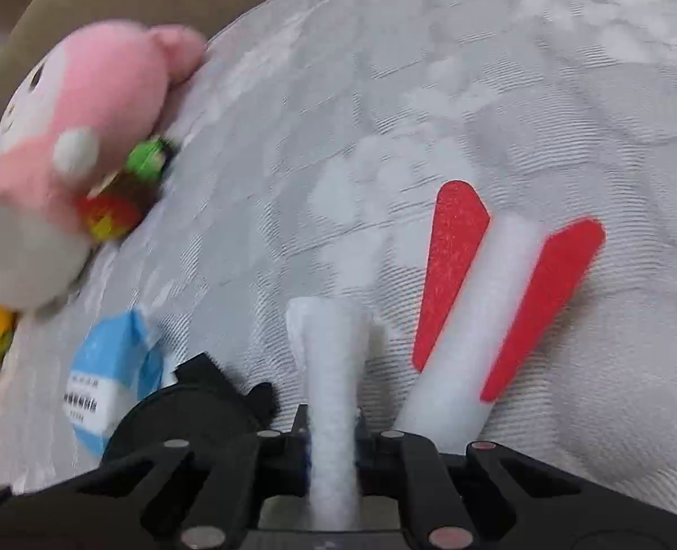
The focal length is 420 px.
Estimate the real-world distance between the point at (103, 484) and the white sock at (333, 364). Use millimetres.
Just about 78 mm.
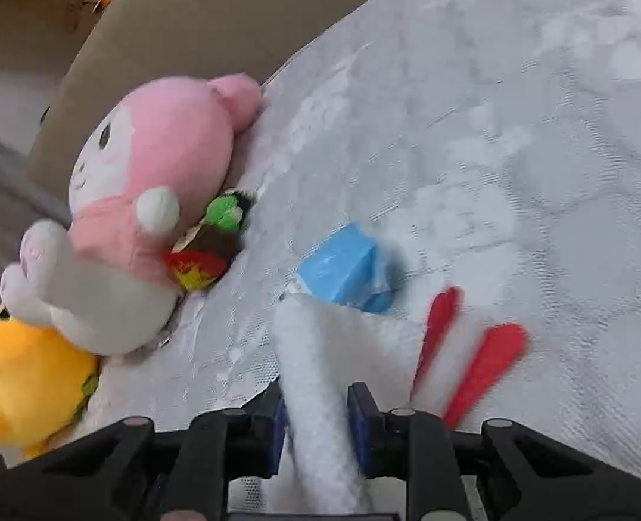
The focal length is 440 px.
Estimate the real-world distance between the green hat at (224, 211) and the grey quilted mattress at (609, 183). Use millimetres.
Just about 390 mm.
